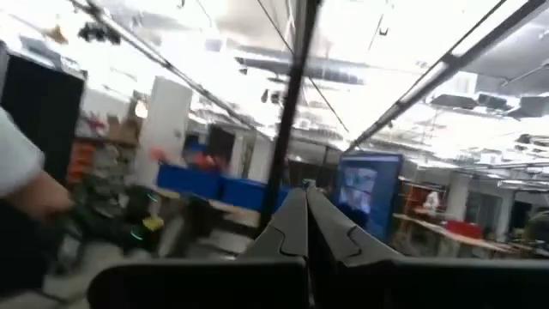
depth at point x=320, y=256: 7.6 cm.
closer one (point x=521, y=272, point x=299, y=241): Point x=521, y=272.
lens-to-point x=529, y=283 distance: 3.5 cm.
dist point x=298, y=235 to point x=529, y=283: 4.3 cm.
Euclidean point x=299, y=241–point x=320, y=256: 1.4 cm.
